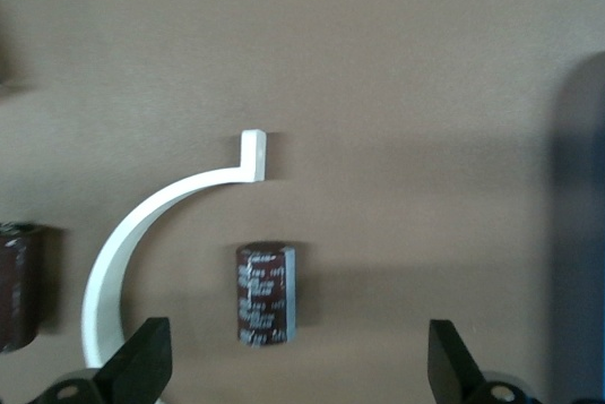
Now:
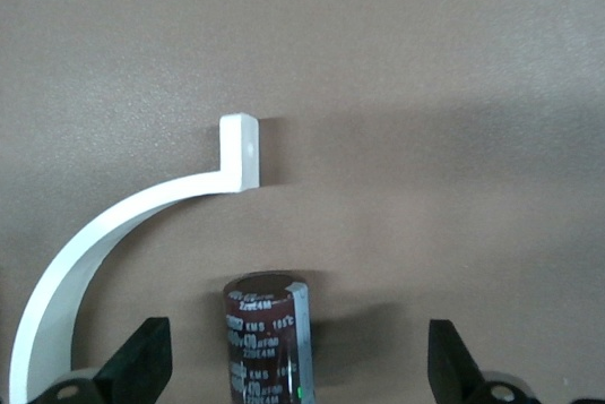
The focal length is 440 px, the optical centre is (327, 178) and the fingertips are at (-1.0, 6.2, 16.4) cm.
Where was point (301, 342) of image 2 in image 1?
[288, 287]
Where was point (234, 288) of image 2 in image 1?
[245, 248]
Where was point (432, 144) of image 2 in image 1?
[387, 156]
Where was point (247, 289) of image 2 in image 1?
[253, 248]
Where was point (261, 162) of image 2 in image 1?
[266, 163]
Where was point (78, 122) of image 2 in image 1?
[136, 128]
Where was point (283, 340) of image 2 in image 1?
[277, 283]
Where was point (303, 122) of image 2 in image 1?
[297, 137]
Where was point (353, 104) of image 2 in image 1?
[333, 126]
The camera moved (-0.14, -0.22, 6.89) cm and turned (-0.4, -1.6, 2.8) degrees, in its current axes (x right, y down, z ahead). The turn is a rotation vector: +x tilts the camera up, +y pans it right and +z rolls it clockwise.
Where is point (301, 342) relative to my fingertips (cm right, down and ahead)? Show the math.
Same point in image 1: (288, 287)
Lens distortion: small
With the camera's turn undone = (288, 287) rotated by (0.4, 1.6, -2.8) degrees = (306, 285)
Disparity in y = 285 - 342 = -57 px
Pixels from centre = 285 - 178 = 107 px
Depth = (focal length · move down - pixels from centre · move ahead) / disparity = (440 · (-0.22) - 107 · 6.89) / (-57) = (-96.8 - 737.23) / (-57) = -834.03 / (-57) = 14.6 cm
Right of the camera = (x - centre x) · depth / focal length = (301 - 327) · 14.6 / 440 = -0.9 cm
Down from the camera = (y - centre y) · depth / focal length = (342 - 178) · 14.6 / 440 = 5.4 cm
From the fingertips = (right, down, depth) - fingertips = (-0.9, 5.4, 14.6) - (-1.0, 6.2, 16.4) = (0.1, -0.8, -1.8) cm
Would closing now pinch that exact spot? yes
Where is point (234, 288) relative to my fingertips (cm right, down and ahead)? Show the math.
Same point in image 1: (245, 248)
Lens distortion: small
With the camera's turn undone = (245, 248) rotated by (0.4, 1.6, -2.8) degrees = (261, 248)
Disparity in y = 248 - 288 = -40 px
Pixels from centre = 248 - 178 = 70 px
Depth = (focal length · move down - pixels from centre · move ahead) / disparity = (440 · (-0.22) - 70 · 6.89) / (-40) = (-96.8 - 482.3) / (-40) = -579.1 / (-40) = 14.5 cm
Right of the camera = (x - centre x) · depth / focal length = (234 - 327) · 14.5 / 440 = -3.1 cm
Down from the camera = (y - centre y) · depth / focal length = (288 - 178) · 14.5 / 440 = 3.6 cm
From the fingertips = (right, down, depth) - fingertips = (-3.1, 3.6, 14.5) - (-1.0, 6.2, 16.4) = (-2.1, -2.6, -1.9) cm
Would closing now pinch that exact spot? no
